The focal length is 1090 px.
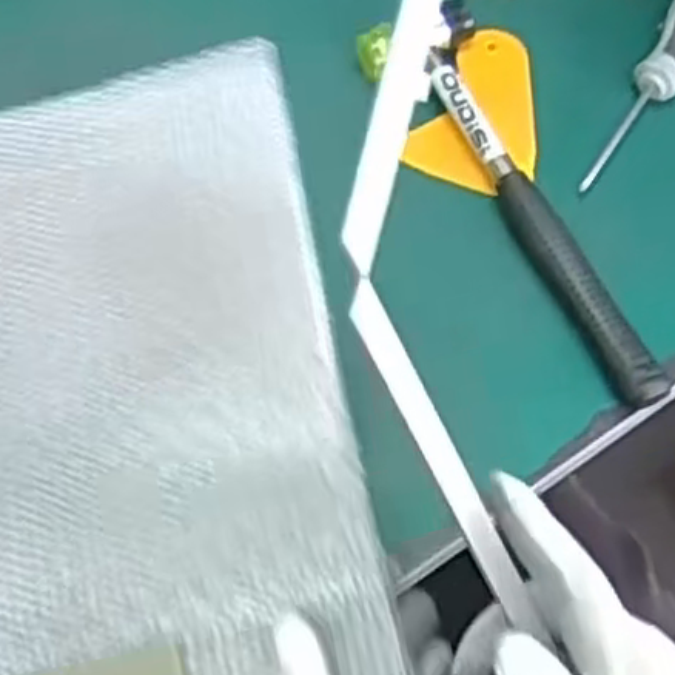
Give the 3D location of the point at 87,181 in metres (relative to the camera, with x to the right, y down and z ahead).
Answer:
(-0.119, -0.074, 0.546)

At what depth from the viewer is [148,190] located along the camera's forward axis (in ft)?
1.76

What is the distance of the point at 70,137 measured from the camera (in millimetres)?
560

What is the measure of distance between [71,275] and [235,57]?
0.14m

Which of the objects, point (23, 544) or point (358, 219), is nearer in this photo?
point (358, 219)

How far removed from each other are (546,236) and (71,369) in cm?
22.8

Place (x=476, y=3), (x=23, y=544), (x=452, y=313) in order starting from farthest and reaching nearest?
(x=476, y=3) → (x=452, y=313) → (x=23, y=544)

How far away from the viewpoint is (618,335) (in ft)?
1.63

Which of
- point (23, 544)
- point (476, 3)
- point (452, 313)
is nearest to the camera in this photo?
point (23, 544)

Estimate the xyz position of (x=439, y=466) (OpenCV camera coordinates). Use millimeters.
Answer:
(38, 47, 399)

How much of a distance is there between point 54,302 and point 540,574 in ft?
0.85

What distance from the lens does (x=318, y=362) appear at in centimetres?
46.6

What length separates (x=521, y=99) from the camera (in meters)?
0.58

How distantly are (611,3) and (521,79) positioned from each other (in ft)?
0.25

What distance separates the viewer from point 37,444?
487 millimetres

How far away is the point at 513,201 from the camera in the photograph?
0.53 m

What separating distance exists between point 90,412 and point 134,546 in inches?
2.65

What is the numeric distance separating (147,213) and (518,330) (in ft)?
0.60

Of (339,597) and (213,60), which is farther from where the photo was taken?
(213,60)

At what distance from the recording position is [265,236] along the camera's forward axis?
50.1 cm

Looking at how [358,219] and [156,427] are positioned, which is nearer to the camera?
[358,219]

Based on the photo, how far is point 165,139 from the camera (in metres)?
0.55

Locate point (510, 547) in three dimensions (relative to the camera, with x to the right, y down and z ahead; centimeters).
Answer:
(6.5, 7.9, 40.4)
